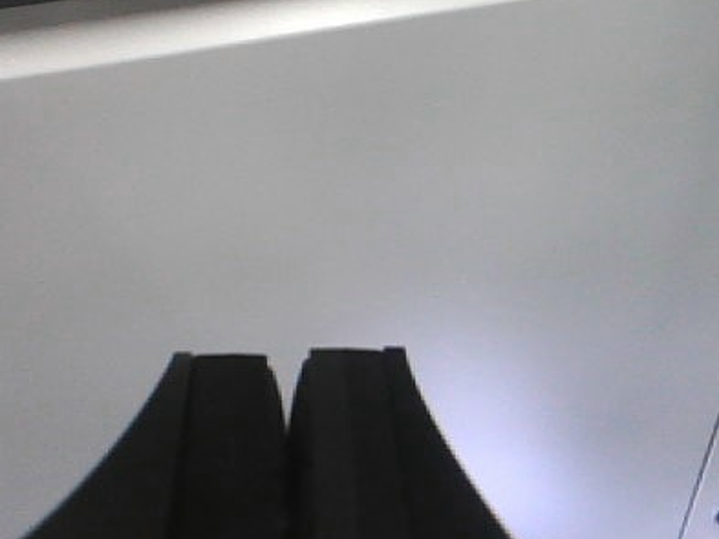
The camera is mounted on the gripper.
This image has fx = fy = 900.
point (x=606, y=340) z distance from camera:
45.7 cm
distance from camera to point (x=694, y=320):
46.3 cm
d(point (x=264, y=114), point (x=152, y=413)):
23.9 cm
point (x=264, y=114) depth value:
32.3 cm
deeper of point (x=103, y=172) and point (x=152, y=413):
point (x=103, y=172)
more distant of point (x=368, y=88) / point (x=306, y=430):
point (x=368, y=88)
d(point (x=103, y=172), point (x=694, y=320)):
29.8 cm
